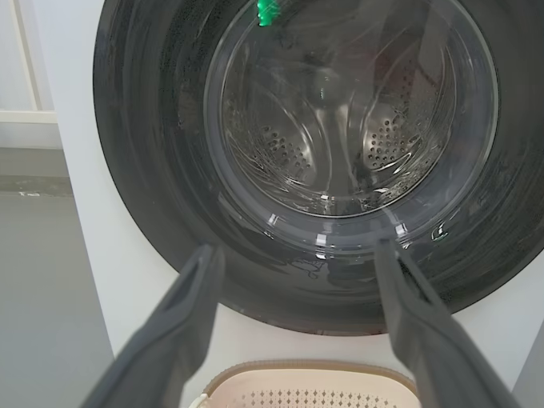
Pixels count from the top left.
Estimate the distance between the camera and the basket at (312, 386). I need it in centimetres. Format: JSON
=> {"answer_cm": 54.1}
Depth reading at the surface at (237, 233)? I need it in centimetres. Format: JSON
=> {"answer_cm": 42.5}
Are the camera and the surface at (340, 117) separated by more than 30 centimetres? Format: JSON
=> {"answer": true}
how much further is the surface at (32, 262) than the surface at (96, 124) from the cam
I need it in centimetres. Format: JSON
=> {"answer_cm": 59.0}
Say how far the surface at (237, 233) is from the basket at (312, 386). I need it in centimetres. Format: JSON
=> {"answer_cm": 26.0}
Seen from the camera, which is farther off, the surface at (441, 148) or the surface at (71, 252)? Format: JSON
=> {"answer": "surface at (71, 252)"}
